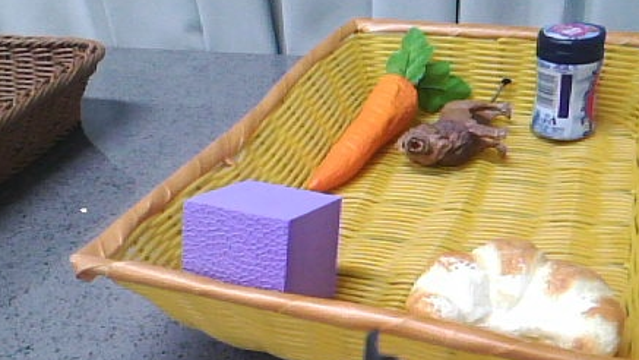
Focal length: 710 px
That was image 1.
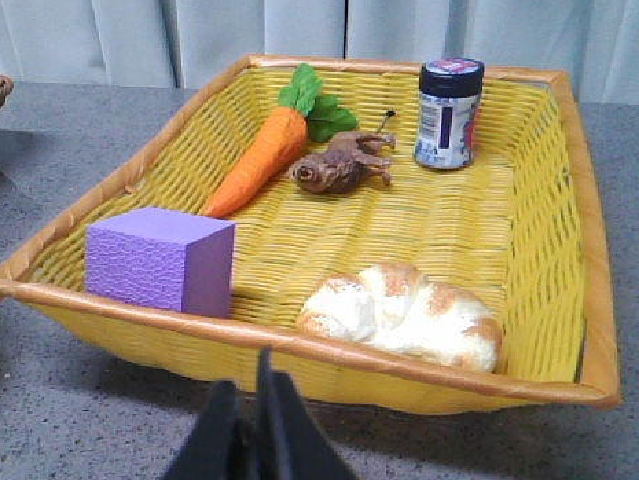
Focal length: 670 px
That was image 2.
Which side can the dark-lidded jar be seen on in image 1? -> Right
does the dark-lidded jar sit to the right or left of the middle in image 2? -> Right
